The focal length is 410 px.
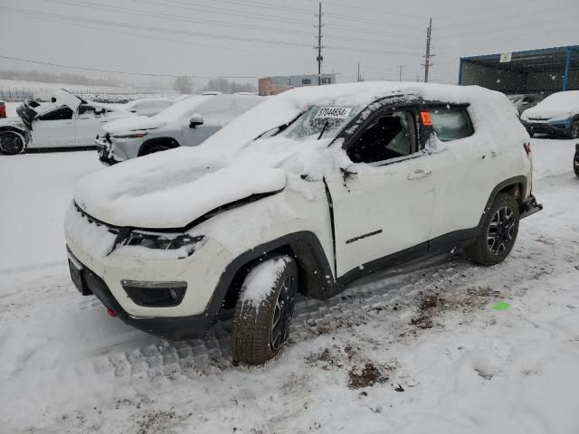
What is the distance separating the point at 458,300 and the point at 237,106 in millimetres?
6626

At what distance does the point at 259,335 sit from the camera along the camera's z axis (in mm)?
2424

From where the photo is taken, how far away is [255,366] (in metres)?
2.59

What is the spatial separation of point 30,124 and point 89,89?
240 ft

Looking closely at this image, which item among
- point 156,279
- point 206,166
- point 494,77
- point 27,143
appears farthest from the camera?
point 494,77

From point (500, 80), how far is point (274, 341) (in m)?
33.8

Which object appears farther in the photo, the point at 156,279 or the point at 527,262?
the point at 527,262

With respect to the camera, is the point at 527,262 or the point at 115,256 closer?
the point at 115,256

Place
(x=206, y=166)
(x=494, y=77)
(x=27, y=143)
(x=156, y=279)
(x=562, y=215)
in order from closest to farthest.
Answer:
(x=156, y=279) < (x=206, y=166) < (x=562, y=215) < (x=27, y=143) < (x=494, y=77)

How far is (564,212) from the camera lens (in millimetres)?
5750

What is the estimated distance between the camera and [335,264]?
2.79m

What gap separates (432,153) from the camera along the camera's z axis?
3328mm

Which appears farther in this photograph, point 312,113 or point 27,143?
point 27,143

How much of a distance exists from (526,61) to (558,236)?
27563mm

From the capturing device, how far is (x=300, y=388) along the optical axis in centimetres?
241

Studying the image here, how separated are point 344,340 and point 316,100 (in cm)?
193

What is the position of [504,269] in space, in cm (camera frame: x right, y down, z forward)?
(210, 52, 405)

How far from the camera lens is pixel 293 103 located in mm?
3637

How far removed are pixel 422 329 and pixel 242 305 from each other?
142 cm

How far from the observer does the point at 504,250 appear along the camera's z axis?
163 inches

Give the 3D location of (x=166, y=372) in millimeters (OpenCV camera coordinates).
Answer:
(-759, 960, 2562)

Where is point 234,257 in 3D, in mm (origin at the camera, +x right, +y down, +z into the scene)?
(-305, 224, 2305)

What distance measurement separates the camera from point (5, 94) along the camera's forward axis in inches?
1887
